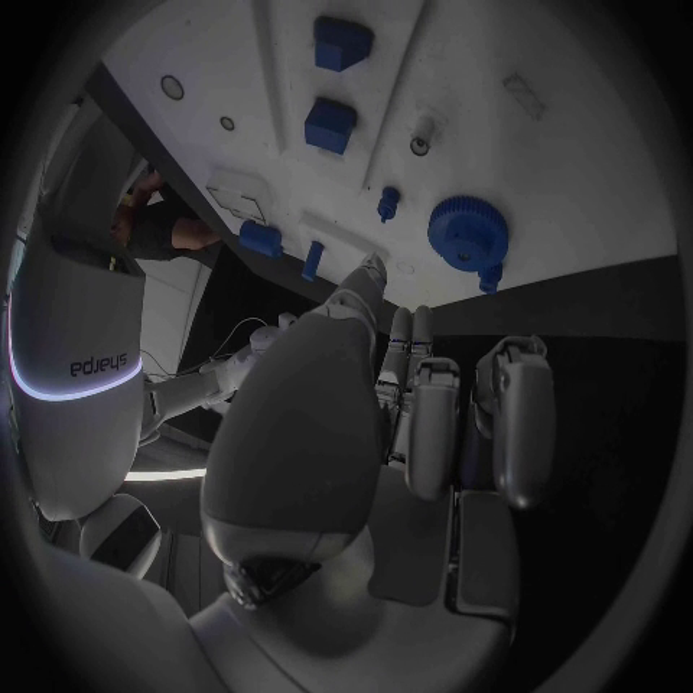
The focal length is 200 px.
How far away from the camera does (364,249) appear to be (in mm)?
183

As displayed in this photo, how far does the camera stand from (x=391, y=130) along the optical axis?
0.254 feet

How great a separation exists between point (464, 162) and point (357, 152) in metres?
0.060

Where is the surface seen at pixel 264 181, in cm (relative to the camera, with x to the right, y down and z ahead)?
(-8.1, -12.7, 15.1)

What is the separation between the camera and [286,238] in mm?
259

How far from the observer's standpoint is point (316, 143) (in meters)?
0.075

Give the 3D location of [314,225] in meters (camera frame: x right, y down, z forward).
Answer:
(-0.035, -0.098, 0.181)

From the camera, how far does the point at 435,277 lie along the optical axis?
7.41 inches

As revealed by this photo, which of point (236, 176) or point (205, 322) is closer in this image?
point (236, 176)

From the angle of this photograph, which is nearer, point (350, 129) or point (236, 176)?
point (350, 129)

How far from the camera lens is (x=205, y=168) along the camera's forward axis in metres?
0.142

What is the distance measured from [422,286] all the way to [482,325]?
0.108 m

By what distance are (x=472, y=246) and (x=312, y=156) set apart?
112 millimetres

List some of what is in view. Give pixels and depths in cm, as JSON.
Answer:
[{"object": "blue gear", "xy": [467, 230], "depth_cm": 9.8}]

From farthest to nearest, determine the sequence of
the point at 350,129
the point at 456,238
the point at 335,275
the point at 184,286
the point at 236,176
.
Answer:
1. the point at 184,286
2. the point at 335,275
3. the point at 236,176
4. the point at 456,238
5. the point at 350,129

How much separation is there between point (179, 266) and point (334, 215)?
1670 millimetres

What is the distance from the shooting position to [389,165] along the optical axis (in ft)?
0.324

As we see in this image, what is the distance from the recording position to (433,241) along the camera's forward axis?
12.4cm
